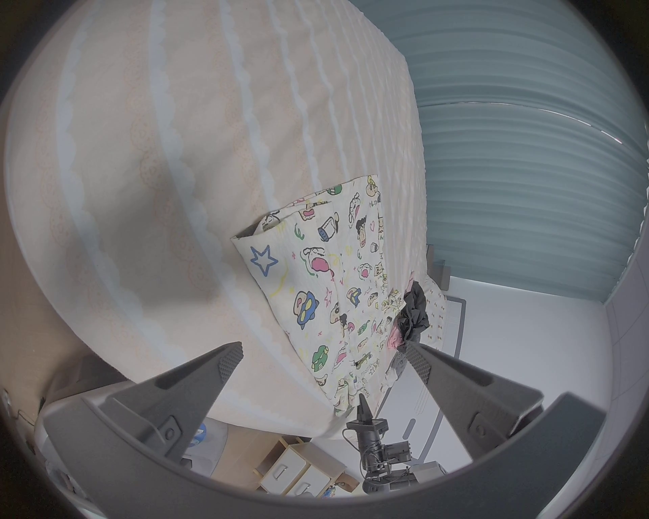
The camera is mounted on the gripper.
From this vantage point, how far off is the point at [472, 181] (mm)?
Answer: 1024
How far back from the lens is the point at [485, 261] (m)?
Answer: 1.346
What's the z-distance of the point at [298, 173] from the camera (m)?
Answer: 0.195
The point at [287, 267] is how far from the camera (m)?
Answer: 0.166
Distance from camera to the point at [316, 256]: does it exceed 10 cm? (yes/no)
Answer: Yes.
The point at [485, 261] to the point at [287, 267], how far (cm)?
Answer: 201.4
